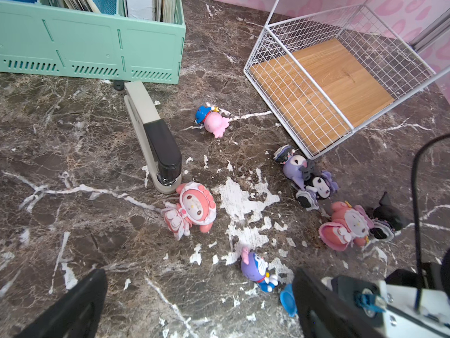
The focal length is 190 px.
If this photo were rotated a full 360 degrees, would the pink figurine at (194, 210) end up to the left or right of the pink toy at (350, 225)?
Left.

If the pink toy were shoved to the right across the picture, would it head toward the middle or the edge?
The edge.

